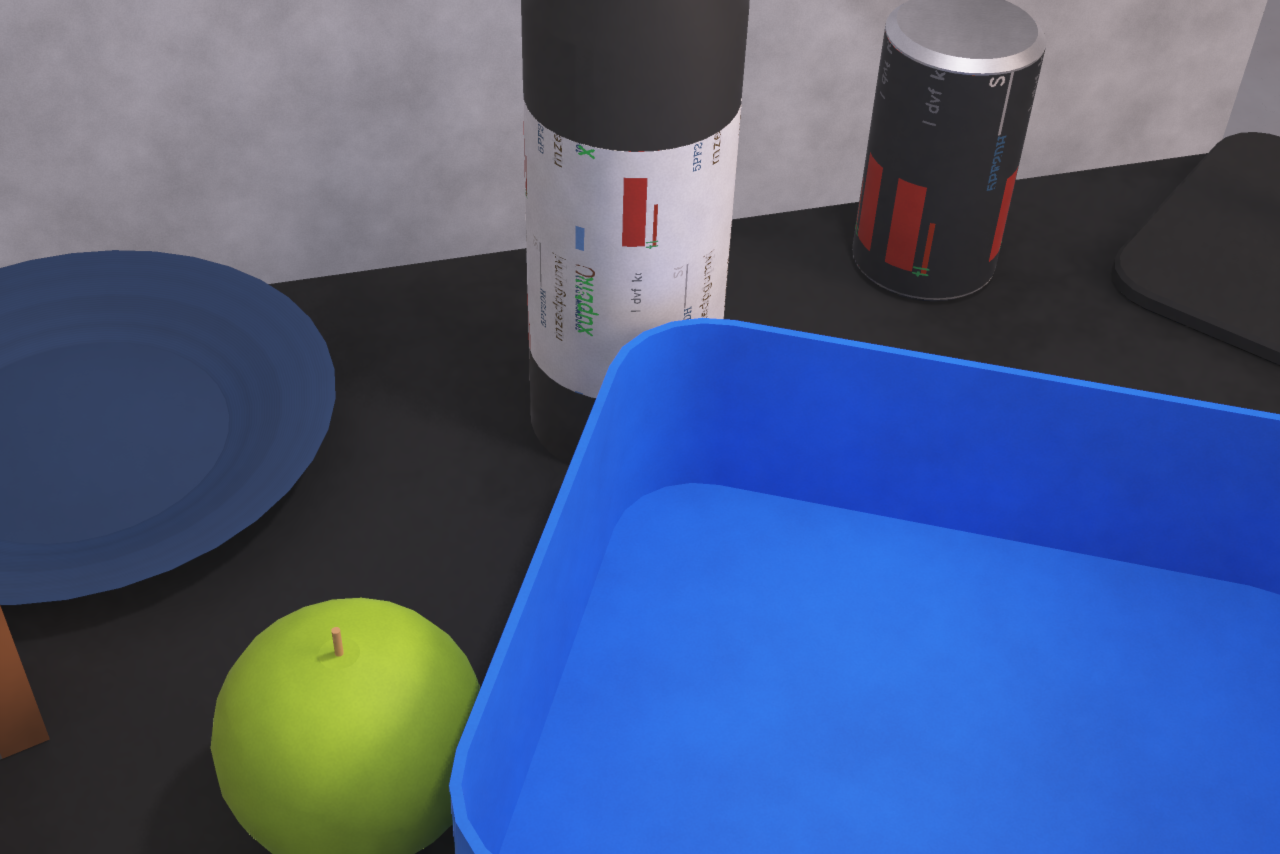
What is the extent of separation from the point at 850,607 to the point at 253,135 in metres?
0.503

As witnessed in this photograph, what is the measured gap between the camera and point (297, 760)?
439 millimetres

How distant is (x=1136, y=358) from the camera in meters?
0.683

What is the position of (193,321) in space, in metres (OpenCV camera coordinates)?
(-0.189, -0.045, 0.666)

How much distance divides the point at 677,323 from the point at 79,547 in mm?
233

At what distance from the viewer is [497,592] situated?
0.573 metres

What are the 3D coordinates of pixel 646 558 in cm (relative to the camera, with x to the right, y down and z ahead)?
(0.2, 4.9, 58.3)

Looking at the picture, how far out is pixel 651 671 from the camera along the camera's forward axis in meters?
0.544

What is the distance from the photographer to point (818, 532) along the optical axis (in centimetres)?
59.6

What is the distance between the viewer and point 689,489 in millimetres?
611

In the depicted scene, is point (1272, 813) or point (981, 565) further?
point (981, 565)

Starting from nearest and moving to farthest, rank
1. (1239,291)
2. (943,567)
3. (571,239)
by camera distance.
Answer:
(571,239) < (943,567) < (1239,291)

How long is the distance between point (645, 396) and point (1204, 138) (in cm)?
69.0

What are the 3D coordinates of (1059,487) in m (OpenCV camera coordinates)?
(0.153, 0.022, 0.573)

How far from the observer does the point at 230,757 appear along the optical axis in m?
0.451

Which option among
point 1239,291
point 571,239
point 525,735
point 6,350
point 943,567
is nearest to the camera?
point 525,735

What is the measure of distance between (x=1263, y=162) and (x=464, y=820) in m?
0.569

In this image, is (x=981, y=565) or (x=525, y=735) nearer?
(x=525, y=735)

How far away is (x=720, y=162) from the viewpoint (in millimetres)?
539

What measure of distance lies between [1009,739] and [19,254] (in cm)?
65.0

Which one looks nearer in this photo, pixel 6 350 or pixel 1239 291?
pixel 6 350

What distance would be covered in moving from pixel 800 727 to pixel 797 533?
0.296ft

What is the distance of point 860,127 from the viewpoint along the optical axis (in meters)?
1.015
